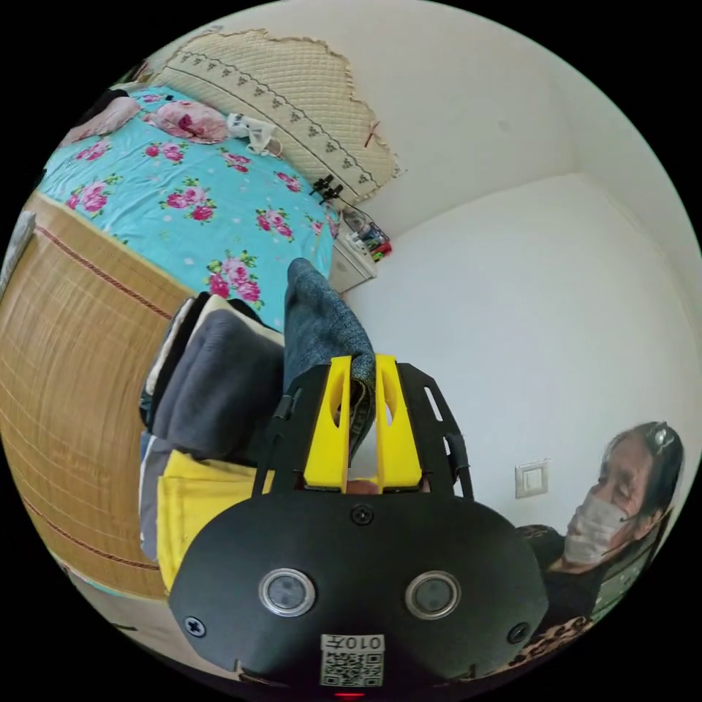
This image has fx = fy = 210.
For the point at <357, 210> and the point at <229, 275>, whose distance to the camera is larger?
a) the point at <357, 210>
b) the point at <229, 275>

a

I'd like the distance from the camera to the point at <491, 358>.
a) 51 centimetres
b) 12 centimetres
c) 104 centimetres
d) 25 centimetres

c

In this picture, how far from the camera is the point at <225, 226>?
a) 60 centimetres
b) 92 centimetres
c) 40 centimetres
d) 140 centimetres

a

Is the point at <427, 320> nearer to the point the photo was taken from than the point at <227, 371>?
a) No
b) Yes

a

Give the depth of the point at <385, 513> relative to the camera.
a) 2 centimetres
b) 5 centimetres

b

In three-dimensional space, how far apart are the point at <385, 513> and the point at <427, 320>?
a) 588 centimetres
b) 233 centimetres
c) 146 centimetres
d) 370 centimetres

c

Distance from the point at <491, 358> to the point at <227, 371>?
a) 253 centimetres
b) 126 centimetres

b

